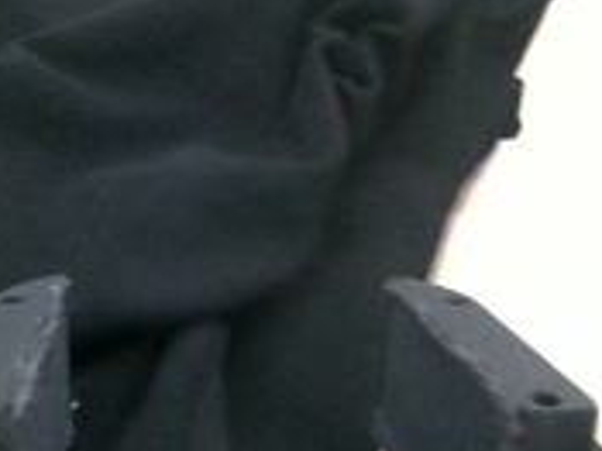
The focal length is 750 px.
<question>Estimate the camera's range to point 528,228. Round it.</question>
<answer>Maybe 19 centimetres.</answer>
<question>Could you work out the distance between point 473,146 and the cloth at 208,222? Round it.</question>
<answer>Looks like 7 centimetres.</answer>
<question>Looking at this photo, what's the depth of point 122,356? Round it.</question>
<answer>Looks like 12 centimetres.</answer>
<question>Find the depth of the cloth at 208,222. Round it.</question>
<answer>It's about 14 centimetres away.</answer>
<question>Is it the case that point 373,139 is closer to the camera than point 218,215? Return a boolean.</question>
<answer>false</answer>
